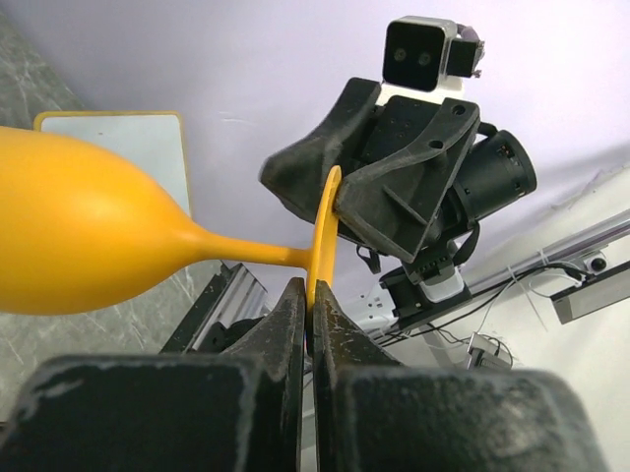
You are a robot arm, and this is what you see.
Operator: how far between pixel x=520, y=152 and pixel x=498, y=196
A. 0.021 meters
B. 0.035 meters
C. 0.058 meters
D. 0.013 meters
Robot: B. 0.035 meters
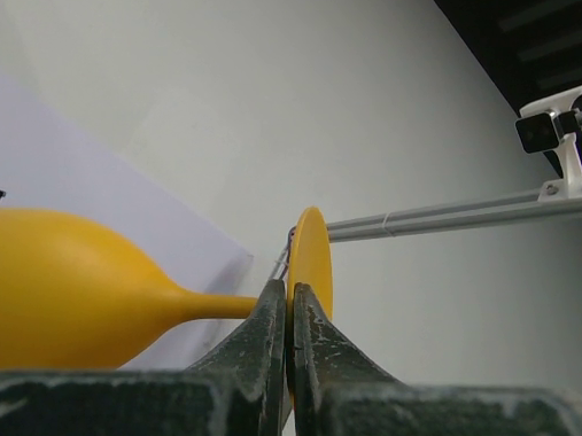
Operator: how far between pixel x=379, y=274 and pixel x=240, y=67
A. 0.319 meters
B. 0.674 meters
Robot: B. 0.674 meters
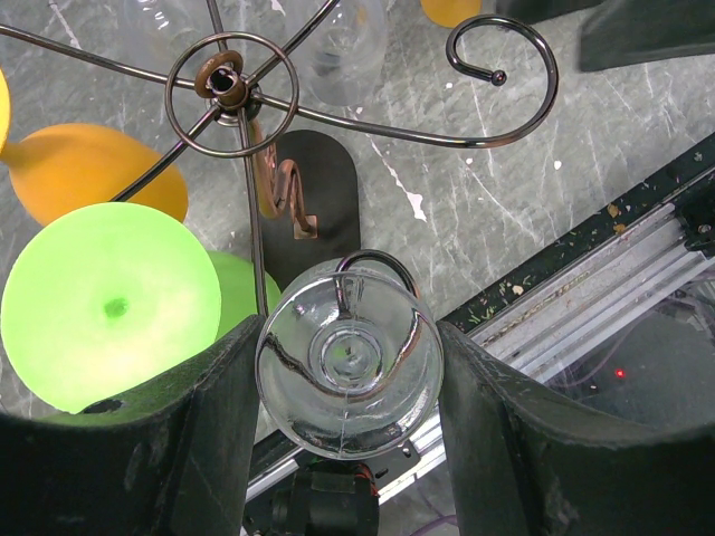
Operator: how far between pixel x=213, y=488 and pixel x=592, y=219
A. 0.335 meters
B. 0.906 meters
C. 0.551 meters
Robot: C. 0.551 meters
